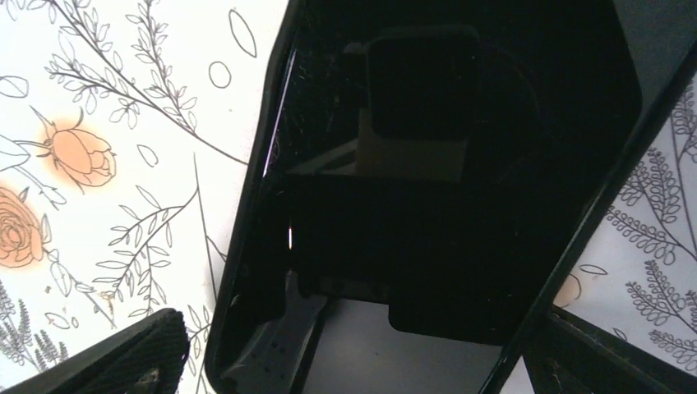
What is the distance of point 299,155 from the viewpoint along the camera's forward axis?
8.9 centimetres

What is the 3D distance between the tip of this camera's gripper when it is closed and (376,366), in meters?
0.016

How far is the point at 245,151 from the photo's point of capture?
9.1 centimetres

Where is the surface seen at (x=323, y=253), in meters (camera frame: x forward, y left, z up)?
(0.095, 0.007, -0.014)

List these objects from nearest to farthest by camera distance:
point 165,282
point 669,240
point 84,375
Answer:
point 84,375 < point 669,240 < point 165,282

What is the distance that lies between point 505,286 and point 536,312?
1.1 centimetres

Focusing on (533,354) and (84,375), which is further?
(533,354)

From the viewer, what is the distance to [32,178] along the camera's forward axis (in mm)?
102

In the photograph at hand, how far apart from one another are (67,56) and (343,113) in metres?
0.073

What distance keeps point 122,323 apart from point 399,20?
12.2cm

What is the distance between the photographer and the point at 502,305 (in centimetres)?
9.1

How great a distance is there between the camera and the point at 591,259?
88 mm

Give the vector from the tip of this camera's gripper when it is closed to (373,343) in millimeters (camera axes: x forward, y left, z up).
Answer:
(4, -5, -7)

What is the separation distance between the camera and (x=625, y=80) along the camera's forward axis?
0.246 feet

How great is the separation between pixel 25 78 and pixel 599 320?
165 millimetres

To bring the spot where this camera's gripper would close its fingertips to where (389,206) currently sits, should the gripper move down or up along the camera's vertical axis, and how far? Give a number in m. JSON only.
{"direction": "up", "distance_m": 0.032}

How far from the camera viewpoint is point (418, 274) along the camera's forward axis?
0.092 m

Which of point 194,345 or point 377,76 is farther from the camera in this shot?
point 194,345

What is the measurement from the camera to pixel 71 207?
0.103m

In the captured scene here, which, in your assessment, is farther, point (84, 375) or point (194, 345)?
point (194, 345)

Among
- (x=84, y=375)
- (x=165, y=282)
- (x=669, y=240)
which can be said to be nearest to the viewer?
(x=84, y=375)

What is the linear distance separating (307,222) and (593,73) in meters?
0.074

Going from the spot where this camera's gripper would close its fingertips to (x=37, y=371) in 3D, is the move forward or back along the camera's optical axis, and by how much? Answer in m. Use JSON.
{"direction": "forward", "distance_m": 0.029}

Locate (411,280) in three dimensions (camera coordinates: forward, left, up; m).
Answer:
(0.093, -0.016, -0.021)

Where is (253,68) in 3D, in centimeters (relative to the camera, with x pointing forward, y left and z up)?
(8.5, 2.3, 3.2)

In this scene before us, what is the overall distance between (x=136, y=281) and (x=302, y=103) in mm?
76

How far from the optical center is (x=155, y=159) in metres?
0.095
